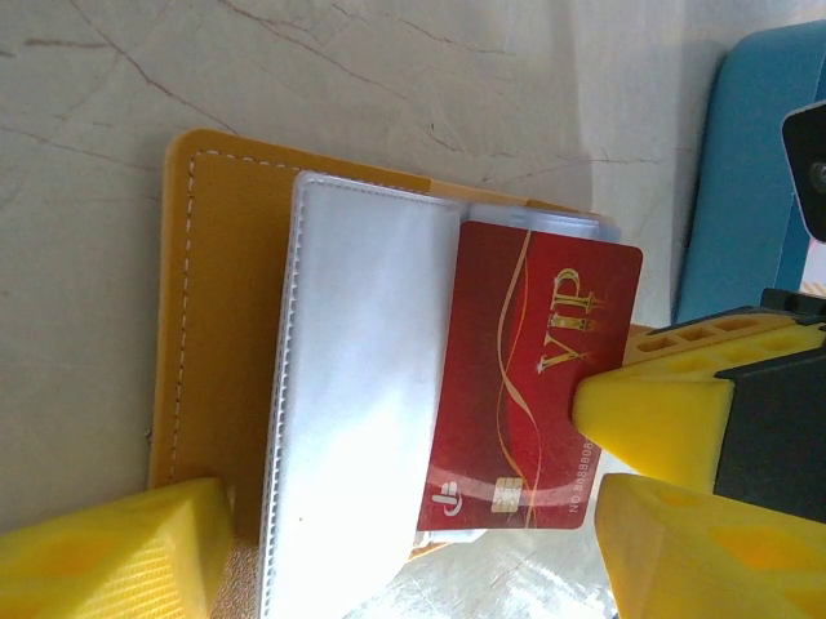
1. Which border of the image, right or left, is farther from the card holder near (x=220, y=310)?
Right.
2. If you push the card holder near (x=220, y=310) toward the centre of the photo, on which side of it are you, right or left?
Left.
